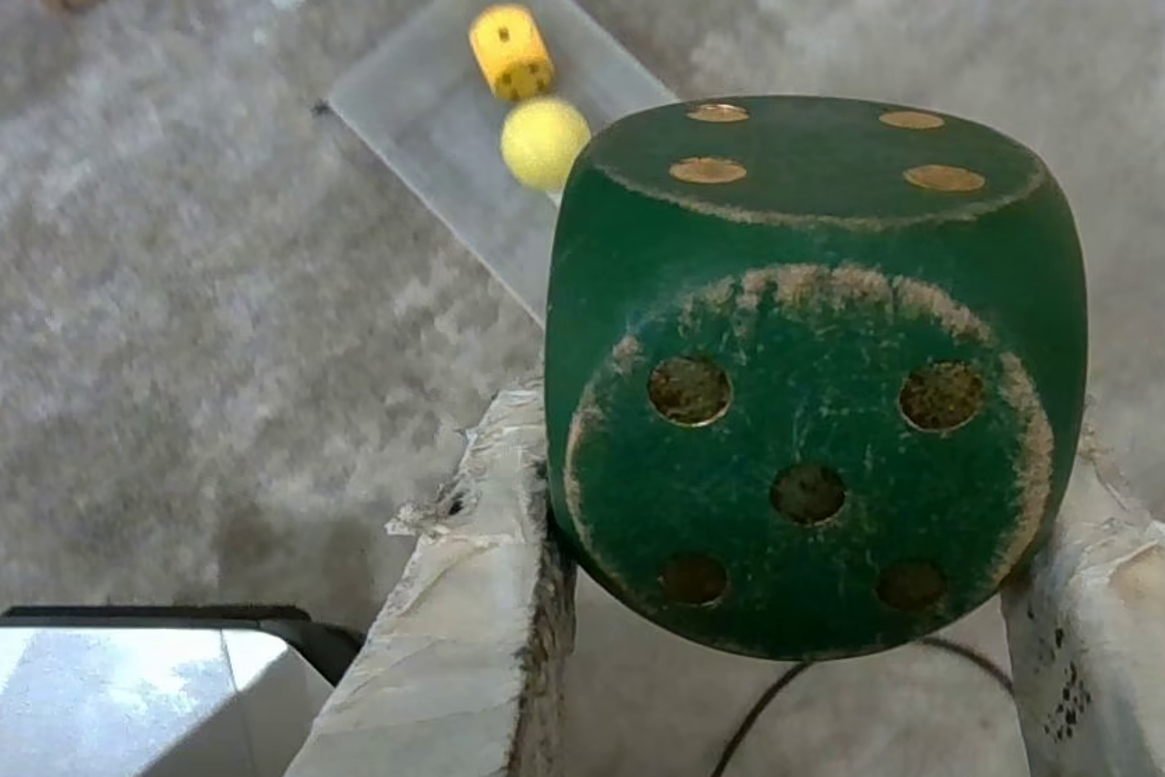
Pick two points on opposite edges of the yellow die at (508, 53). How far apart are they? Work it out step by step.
True span ≈ 5.2 cm
Endpoints: (479, 66), (542, 39)
Span in pixels = sqrt((542 - 479)^2 + (66 - 39)^2) = 69 px
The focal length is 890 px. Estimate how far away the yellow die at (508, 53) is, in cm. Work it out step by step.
Distance from the camera = focal length * true span / span in pixels = 890 * 5.2 / 69 = 67.1 cm
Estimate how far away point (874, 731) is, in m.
0.63
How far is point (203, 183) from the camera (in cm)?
72.2
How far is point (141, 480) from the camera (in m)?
0.68
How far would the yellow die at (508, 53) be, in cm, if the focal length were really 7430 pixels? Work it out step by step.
Distance from the camera = focal length * true span / span in pixels = 7430 * 5.2 / 69 = 559.9 cm
